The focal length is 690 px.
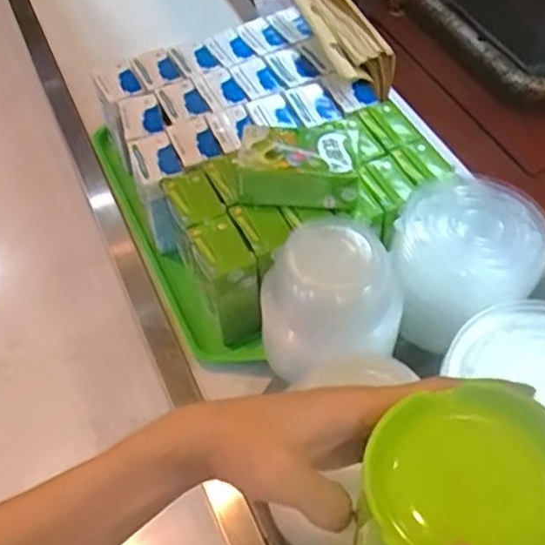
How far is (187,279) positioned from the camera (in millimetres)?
703

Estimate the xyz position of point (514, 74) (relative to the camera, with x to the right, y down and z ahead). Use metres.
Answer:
(0.642, -0.524, 1.842)

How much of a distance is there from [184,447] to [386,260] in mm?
255

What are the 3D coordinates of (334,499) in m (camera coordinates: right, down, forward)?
(0.029, 0.104, 0.318)

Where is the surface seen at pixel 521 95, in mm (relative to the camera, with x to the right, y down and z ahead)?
(651, -463, 1818)

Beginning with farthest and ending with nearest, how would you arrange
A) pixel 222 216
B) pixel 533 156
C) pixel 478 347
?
pixel 533 156 > pixel 222 216 > pixel 478 347

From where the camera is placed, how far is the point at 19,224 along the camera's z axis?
1103 millimetres

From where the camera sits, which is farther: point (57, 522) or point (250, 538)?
point (250, 538)

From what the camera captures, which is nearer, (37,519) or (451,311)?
(37,519)

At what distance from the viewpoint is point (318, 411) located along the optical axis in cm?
33.4

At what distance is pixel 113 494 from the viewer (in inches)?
13.72

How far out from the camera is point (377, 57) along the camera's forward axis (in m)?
0.699

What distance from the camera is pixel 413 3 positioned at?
2.062m

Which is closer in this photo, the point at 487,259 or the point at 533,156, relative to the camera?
the point at 487,259

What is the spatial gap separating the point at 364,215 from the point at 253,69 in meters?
0.223

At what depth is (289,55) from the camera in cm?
76.5

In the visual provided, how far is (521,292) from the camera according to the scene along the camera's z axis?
21.66 inches

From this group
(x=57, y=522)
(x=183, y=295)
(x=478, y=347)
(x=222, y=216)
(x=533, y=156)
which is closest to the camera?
(x=57, y=522)

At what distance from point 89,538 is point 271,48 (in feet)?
1.884

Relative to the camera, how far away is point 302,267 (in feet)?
1.784

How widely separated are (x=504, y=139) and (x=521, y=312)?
1.363m

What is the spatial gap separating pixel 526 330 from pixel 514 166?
132.3 centimetres

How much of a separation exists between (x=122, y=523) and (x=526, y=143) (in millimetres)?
1653
